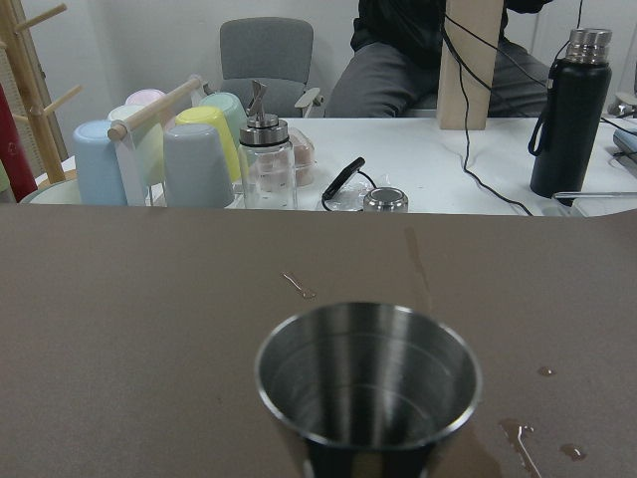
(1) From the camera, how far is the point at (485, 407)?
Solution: 9.5 in
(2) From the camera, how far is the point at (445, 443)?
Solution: 6.4 in
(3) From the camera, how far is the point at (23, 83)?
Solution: 25.9 in
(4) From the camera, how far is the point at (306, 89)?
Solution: 80.2 in
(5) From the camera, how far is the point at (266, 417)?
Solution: 9.4 in
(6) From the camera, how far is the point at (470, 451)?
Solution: 8.6 in
